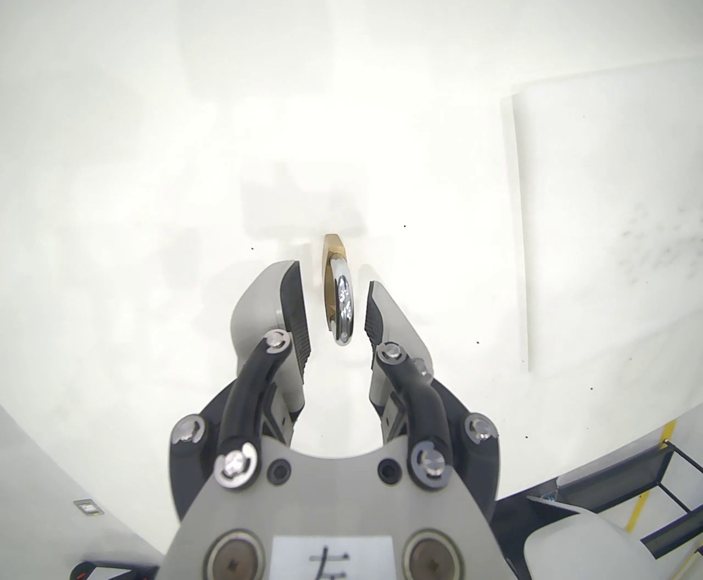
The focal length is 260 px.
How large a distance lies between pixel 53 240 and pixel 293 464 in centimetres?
17.9

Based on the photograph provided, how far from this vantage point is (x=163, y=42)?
0.109 meters

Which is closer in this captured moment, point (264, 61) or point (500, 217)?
point (264, 61)

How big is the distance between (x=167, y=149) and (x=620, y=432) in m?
0.472

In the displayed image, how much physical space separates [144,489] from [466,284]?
1.034ft

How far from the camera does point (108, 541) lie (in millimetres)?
1408

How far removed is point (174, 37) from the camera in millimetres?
109

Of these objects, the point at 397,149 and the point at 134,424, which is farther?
the point at 134,424

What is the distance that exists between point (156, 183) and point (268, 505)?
14.9cm

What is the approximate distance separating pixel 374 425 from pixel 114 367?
7.53 inches

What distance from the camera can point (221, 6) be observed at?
0.350ft

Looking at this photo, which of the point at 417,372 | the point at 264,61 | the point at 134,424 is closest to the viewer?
the point at 417,372

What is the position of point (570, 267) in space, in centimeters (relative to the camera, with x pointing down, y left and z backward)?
(-1.5, -15.4, -17.0)

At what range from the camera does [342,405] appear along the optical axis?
198mm

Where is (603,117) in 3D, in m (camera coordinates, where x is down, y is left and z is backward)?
(-0.100, -0.151, -0.137)

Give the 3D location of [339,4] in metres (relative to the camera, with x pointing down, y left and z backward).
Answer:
(-0.130, 0.002, -0.111)

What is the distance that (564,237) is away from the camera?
0.531ft

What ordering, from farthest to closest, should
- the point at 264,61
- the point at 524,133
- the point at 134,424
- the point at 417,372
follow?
the point at 134,424 > the point at 524,133 > the point at 264,61 > the point at 417,372

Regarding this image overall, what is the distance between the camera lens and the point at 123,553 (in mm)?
1461

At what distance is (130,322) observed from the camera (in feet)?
0.514

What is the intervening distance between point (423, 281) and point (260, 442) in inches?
5.17

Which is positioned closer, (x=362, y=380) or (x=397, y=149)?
(x=397, y=149)

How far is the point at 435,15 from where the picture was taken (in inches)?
4.53
